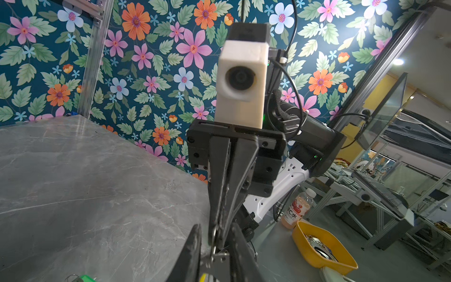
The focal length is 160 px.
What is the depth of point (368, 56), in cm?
57.2
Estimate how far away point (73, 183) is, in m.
0.429
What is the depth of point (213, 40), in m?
0.612
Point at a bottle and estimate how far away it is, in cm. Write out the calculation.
Location: (303, 203)
Edges: (283, 225), (313, 190)
Apparent size = sqrt((313 - 283)**2 + (225 - 190)**2) = 46 px
True size ~ 20.0 cm
Distance = focal length * true size / apparent size = 160 * 20.0 / 46 = 69.6 cm
